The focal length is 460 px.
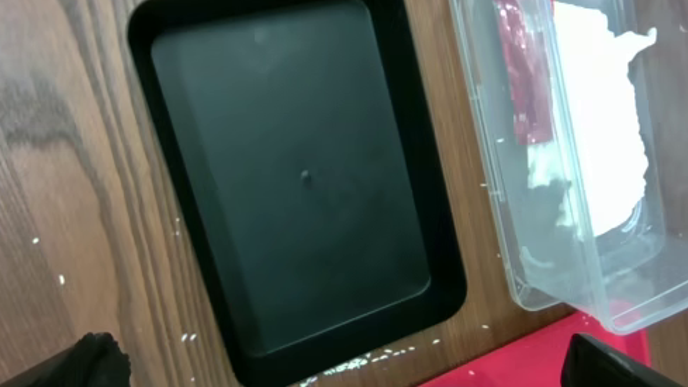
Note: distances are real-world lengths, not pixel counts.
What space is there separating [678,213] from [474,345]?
0.237m

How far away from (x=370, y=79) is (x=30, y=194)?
25.5cm

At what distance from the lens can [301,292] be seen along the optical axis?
36.1 centimetres

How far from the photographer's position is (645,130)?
17.19 inches

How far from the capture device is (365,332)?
1.223 ft

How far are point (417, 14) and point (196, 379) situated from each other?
335mm

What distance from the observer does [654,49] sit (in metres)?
0.411

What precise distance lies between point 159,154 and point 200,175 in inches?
1.23

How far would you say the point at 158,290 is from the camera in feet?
1.071

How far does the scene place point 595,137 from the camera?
421mm

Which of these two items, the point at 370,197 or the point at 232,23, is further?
the point at 370,197

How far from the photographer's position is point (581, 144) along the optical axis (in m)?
0.418

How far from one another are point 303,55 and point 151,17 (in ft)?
0.355

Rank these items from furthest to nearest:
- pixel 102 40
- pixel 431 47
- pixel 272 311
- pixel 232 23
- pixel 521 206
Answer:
pixel 521 206 → pixel 431 47 → pixel 272 311 → pixel 232 23 → pixel 102 40

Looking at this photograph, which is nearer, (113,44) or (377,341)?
(113,44)

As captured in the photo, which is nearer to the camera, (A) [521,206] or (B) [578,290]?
(B) [578,290]

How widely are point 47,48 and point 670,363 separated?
653 millimetres

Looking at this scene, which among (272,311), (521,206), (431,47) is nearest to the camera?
(272,311)

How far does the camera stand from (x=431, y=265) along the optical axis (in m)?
0.392

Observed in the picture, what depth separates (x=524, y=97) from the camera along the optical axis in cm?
39.2

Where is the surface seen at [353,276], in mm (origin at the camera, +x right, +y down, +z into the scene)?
(8, 68, 373)

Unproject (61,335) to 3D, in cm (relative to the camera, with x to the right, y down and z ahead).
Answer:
(-19.3, 9.7, 30.9)

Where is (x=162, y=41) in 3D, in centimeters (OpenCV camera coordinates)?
(-12.6, -10.6, 31.7)
